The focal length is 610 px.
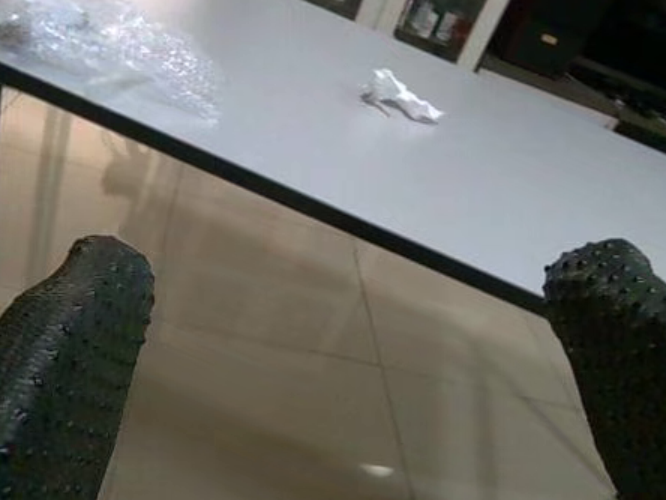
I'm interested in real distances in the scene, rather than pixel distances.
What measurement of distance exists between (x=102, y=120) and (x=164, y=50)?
0.090 m

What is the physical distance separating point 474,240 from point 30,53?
1.155 feet

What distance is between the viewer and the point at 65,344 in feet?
0.227

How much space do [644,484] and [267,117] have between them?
17.71 inches

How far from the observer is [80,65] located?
43.2 centimetres

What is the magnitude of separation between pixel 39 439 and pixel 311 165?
15.68 inches

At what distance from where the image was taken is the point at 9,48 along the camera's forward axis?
1.391 ft

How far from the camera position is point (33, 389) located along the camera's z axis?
0.063m

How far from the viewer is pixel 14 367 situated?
0.063 metres

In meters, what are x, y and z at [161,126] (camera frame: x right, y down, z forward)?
(-0.120, -0.086, 0.417)

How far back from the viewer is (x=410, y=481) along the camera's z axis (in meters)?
1.059

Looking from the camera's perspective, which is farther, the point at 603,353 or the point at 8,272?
the point at 8,272

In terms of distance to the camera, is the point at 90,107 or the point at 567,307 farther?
the point at 90,107

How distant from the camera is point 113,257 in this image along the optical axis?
0.293 feet

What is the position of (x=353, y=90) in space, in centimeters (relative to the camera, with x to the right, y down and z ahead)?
(2.2, -17.1, 64.7)

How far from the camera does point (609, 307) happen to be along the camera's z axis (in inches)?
3.43

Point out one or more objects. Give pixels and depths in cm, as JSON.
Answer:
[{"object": "wrap", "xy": [78, 18], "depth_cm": 44.3}]

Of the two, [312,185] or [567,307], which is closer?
[567,307]
